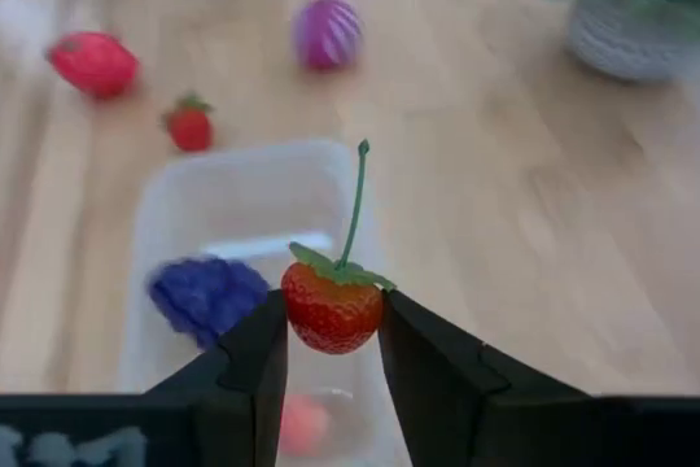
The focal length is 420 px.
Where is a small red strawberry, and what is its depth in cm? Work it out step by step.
Location: (188, 123)
Edges: (187, 95), (187, 151)
Size in pixels = 151 - 95 = 56 px
Actual size: about 4.2 cm
Distance from the camera = focal length * actual size / size in pixels = 420 * 4.2 / 56 = 31.5 cm
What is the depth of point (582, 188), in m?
0.256
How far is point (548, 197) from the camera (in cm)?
25.6
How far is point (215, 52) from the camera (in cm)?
36.7
